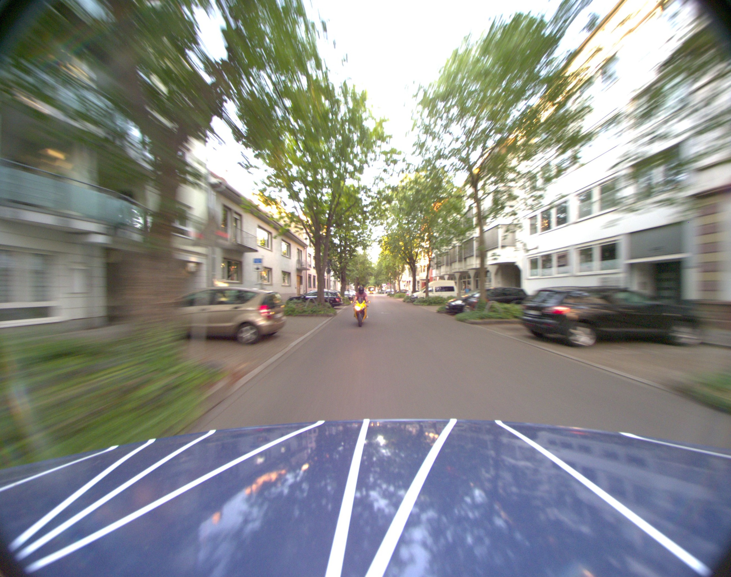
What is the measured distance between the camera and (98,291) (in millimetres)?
8334

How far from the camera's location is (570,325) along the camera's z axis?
6685mm

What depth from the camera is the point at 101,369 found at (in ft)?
11.9

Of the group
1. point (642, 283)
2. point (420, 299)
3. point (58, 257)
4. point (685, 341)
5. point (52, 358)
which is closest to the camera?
point (52, 358)

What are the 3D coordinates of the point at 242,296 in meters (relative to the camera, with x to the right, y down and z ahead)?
(-3.48, 0.14, 7.18)

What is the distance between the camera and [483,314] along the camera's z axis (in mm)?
12186

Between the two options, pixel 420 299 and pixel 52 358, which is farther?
pixel 420 299

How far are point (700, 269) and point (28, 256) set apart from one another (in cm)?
2004

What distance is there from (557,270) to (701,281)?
22.8 ft

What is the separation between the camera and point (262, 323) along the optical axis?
7020 millimetres

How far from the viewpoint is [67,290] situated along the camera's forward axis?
7.47 m

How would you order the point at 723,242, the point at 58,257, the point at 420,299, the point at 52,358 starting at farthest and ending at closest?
the point at 420,299 → the point at 723,242 → the point at 58,257 → the point at 52,358

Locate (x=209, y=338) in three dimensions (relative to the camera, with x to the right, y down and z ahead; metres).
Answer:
(-4.28, 1.27, 6.97)

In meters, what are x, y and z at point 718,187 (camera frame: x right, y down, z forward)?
(11.04, -3.25, 8.06)

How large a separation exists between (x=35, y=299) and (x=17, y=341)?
1.19 m

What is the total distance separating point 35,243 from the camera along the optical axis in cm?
677

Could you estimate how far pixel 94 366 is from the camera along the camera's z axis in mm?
3302

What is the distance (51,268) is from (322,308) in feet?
33.4

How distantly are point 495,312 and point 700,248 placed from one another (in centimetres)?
668

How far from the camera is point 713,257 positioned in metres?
8.20

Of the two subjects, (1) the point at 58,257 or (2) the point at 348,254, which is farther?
(2) the point at 348,254

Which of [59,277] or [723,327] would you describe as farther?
[723,327]

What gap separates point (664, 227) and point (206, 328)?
16085mm
